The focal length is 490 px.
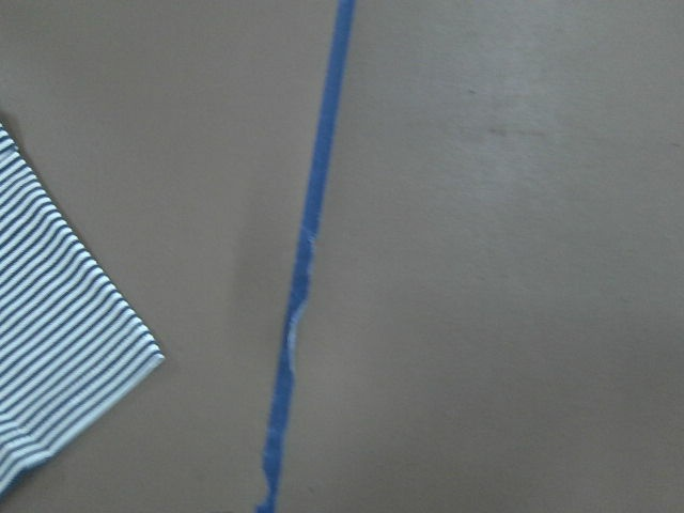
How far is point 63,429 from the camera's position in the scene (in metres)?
0.248

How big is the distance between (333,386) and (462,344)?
6.4 cm

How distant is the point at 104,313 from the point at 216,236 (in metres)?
0.071

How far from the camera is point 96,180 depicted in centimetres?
27.9

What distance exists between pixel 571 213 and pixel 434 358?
9.7cm

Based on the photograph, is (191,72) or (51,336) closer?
(51,336)

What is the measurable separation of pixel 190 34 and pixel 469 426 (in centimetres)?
26.3

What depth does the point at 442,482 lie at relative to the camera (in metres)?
0.223

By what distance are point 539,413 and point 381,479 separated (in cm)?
7.8

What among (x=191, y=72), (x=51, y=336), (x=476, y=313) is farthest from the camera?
(x=191, y=72)

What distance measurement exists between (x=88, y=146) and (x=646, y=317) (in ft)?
1.001

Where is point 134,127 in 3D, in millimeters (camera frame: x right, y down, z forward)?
(-120, -73, 283)

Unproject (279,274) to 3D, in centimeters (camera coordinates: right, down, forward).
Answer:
(-3.3, 1.0, 25.2)

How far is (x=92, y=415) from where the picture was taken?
24.8 cm

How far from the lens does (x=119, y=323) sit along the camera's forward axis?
0.840 ft

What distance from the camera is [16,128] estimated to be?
0.964 ft

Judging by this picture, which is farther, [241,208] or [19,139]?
[19,139]

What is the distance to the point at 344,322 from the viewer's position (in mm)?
243

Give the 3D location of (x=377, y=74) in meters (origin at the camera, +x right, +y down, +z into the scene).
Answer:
(0.019, -0.098, 0.269)

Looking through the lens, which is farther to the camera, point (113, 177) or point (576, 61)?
point (113, 177)

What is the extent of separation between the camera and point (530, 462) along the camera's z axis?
21.9cm

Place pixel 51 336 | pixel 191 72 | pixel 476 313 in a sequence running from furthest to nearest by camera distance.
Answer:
pixel 191 72
pixel 51 336
pixel 476 313

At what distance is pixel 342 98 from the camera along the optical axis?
268 millimetres
